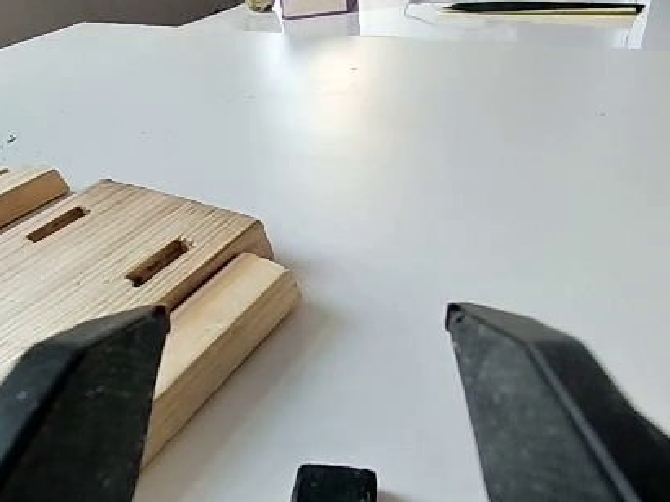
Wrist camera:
closer to camera (the surface at (413, 92) vs the surface at (442, 181)): the surface at (442, 181)
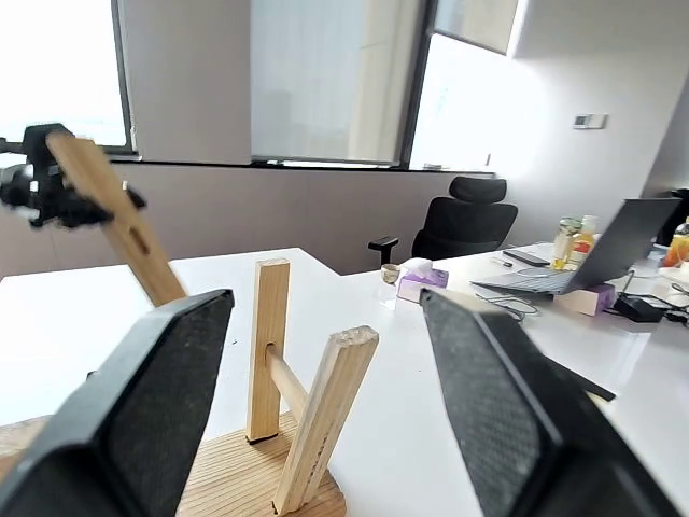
closer to camera (the surface at (114, 89) vs the surface at (387, 73)): the surface at (114, 89)
